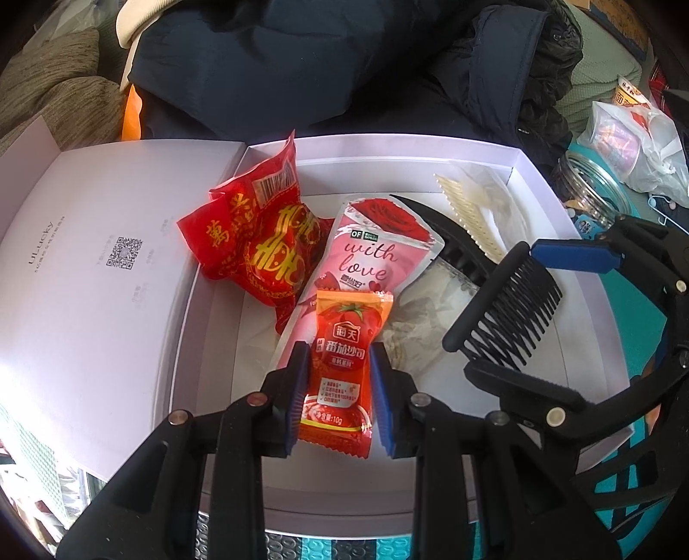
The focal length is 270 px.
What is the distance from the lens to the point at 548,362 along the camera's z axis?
0.427 ft

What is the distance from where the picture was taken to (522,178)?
0.168m

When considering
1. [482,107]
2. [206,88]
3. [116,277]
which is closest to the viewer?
[116,277]

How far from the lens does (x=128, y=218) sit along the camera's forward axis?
113 millimetres

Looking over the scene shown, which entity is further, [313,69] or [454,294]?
[454,294]

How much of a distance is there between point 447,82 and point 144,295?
0.846 ft

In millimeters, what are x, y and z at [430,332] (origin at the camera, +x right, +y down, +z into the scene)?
(53, 31, 149)

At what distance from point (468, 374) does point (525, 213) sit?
0.154 metres

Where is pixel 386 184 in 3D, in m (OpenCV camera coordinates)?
(0.037, -0.075, 0.200)

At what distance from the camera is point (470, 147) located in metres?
0.166

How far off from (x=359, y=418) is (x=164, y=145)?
21.9cm

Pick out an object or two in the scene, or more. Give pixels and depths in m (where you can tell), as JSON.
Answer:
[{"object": "red snack packet", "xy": [258, 241], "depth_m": 0.141}, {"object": "open white box", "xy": [206, 310], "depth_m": 0.119}, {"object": "cream comb", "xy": [465, 215], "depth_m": 0.159}, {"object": "box lid", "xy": [86, 258]}, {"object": "orange-red ketchup sachet", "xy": [342, 370], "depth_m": 0.115}, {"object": "black comb", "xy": [452, 232], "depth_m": 0.162}]

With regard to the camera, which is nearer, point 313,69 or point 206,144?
point 313,69

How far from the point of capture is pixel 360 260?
14.0 cm

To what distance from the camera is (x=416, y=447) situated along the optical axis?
6.6 centimetres

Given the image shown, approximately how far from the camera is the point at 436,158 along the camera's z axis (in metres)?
0.179

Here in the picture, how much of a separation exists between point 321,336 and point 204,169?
127 millimetres

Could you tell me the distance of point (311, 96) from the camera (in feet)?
0.427
